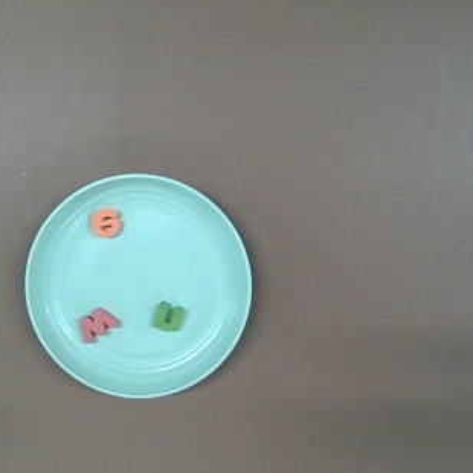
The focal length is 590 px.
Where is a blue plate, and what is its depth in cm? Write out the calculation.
Pixel: (177, 254)
Edges: (26, 286), (250, 286)
Apparent size = 250 - 26 = 224 px
Real size: about 19.7 cm
Distance = focal length * real size / apparent size = 590 * 19.7 / 224 = 51.9 cm
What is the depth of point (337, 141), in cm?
52.2
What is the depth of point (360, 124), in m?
0.519
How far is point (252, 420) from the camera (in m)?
0.555
